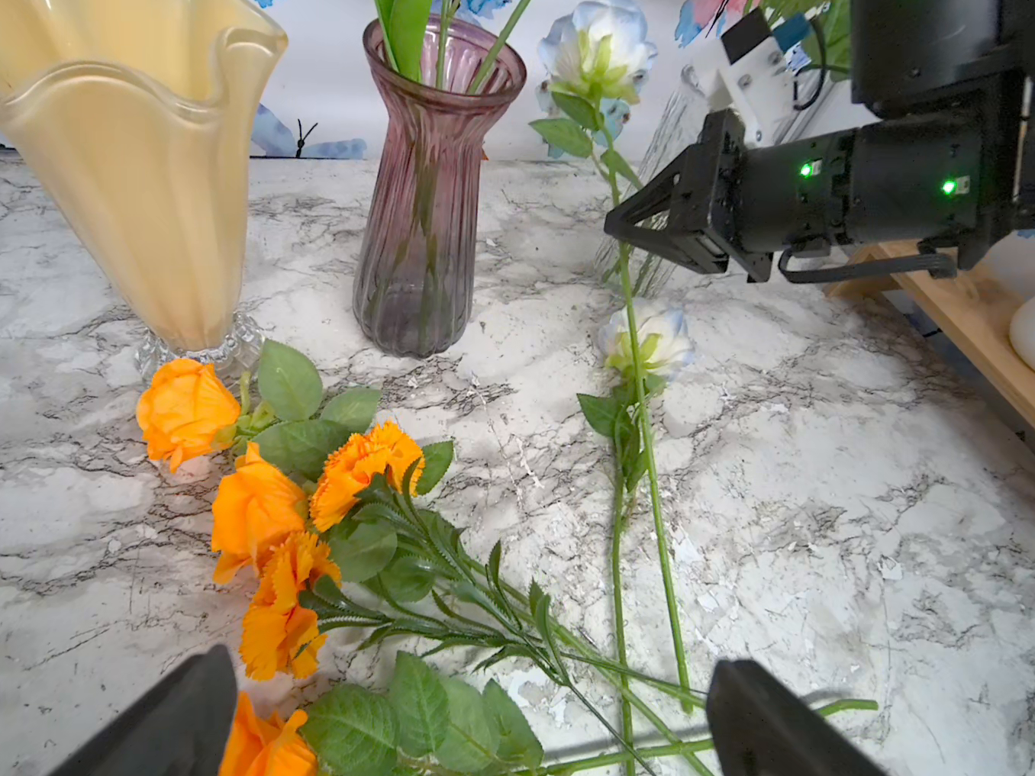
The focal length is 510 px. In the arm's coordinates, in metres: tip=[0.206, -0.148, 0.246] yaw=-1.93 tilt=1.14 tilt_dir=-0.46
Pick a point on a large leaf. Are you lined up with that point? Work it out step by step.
Large leaf: at (419, 694)
Going straight down, the gripper lands at: (379, 770)
Offset right in the picture ≈ 0.020 m
Offset up in the picture ≈ 0.033 m
Picture right, in the arm's axes = (cos(yaw), sin(yaw)) = (cos(-1.93), sin(-1.93)) = (-0.352, -0.936)
Picture up, in the arm's axes = (-sin(yaw), cos(yaw)) = (0.936, -0.352)
Move = offset right * picture right + offset up * picture up = 0.020 * (-0.352, -0.936) + 0.033 * (0.936, -0.352) = (0.024, -0.030) m
New position = tip + move = (0.206, -0.148) + (0.024, -0.030) = (0.230, -0.178) m
Distance to move = sqrt(0.024^2 + (-0.030)^2) = 0.038 m
Lined up (within 0.02 m)? 0.038 >= 0.02, so no
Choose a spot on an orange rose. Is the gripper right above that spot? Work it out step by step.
Orange rose: at (185, 408)
Going straight down, the gripper lands at: (379, 770)
Offset right in the picture ≈ -0.142 m
Offset up in the picture ≈ 0.174 m
Picture right, in the arm's axes = (cos(yaw), sin(yaw)) = (cos(-1.93), sin(-1.93)) = (-0.352, -0.936)
Picture up, in the arm's axes = (-sin(yaw), cos(yaw)) = (0.936, -0.352)
Move = offset right * picture right + offset up * picture up = -0.142 * (-0.352, -0.936) + 0.174 * (0.936, -0.352) = (0.213, 0.072) m
New position = tip + move = (0.206, -0.148) + (0.213, 0.072) = (0.419, -0.076) m
Distance to move = sqrt(0.213^2 + 0.072^2) = 0.225 m
Lined up (within 0.02 m)? 0.225 >= 0.02, so no
